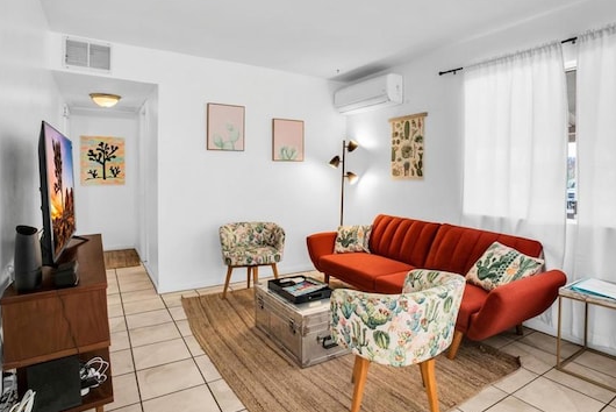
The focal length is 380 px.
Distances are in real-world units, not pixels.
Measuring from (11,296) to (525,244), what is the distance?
3214mm

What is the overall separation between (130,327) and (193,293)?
91 cm

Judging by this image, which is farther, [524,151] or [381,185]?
[381,185]

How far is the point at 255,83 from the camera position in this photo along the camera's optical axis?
4617 millimetres

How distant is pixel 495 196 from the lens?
3345 mm

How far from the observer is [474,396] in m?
2.25

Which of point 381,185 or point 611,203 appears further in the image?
point 381,185

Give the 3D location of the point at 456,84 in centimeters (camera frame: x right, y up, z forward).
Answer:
(147, 121, 370)

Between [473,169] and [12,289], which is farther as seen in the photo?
[473,169]

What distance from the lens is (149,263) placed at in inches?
202

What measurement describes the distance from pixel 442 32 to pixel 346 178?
2.32 metres

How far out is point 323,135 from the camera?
5.14 m

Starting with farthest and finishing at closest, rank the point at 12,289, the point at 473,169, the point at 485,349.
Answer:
1. the point at 473,169
2. the point at 485,349
3. the point at 12,289

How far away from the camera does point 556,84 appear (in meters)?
2.86

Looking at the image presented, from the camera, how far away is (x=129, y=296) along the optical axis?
4.19 meters

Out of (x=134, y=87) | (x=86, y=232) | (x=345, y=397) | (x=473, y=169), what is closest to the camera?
(x=345, y=397)

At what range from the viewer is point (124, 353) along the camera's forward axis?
2894 mm

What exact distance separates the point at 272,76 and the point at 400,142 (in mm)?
1770

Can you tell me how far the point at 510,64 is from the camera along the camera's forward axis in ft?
10.4

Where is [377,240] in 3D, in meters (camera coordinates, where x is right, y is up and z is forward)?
(0.76, -0.37, 4.16)

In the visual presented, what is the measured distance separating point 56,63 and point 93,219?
10.7 feet

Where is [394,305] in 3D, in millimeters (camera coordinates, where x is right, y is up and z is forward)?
(394, -448, 1733)

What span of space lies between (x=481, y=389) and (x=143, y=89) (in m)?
4.23
